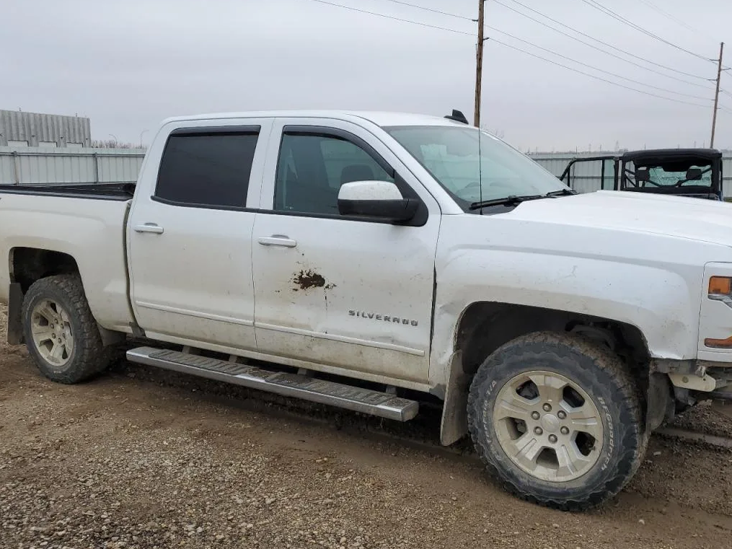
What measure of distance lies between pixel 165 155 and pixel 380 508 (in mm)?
2945

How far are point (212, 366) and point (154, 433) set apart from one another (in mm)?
568

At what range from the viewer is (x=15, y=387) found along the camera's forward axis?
610 centimetres

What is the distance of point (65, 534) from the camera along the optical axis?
3632 millimetres

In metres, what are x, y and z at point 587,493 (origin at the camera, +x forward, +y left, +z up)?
(3.68, -1.09, -1.08)

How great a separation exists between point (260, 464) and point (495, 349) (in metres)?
1.53

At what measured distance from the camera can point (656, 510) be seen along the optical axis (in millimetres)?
3878

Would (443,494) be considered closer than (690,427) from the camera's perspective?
Yes

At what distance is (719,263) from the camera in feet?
10.8

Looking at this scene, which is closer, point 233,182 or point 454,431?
point 454,431

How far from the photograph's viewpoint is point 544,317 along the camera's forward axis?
4.05 meters

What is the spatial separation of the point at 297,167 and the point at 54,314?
2679 mm

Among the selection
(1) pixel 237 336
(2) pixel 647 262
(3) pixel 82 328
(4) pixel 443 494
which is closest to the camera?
(2) pixel 647 262

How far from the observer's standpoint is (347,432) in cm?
504

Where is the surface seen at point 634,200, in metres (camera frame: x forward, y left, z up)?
(4.44, -1.58, 0.43)

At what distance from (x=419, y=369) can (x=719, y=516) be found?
5.65ft

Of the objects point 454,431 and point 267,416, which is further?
point 267,416

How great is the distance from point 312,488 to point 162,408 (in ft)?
6.16

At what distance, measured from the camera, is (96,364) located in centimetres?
604

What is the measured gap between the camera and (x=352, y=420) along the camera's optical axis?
524cm

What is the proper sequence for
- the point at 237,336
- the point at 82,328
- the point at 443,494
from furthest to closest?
the point at 82,328, the point at 237,336, the point at 443,494

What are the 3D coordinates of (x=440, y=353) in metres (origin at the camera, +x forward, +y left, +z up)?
(4.09, -0.40, -0.43)

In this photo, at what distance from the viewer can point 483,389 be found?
3925 millimetres
